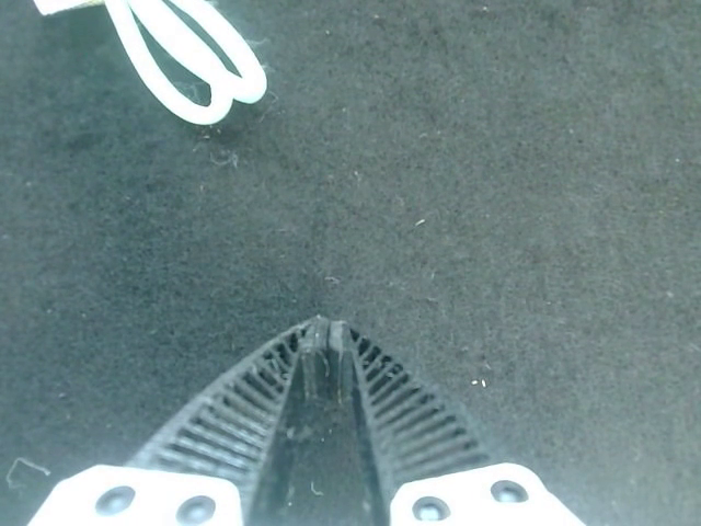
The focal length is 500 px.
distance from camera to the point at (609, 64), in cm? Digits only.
15.3
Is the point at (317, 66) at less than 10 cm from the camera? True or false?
false
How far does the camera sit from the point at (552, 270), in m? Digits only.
0.146
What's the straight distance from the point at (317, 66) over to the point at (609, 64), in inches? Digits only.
3.5
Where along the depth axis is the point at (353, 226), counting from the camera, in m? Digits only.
0.147
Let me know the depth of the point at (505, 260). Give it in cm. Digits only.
14.6
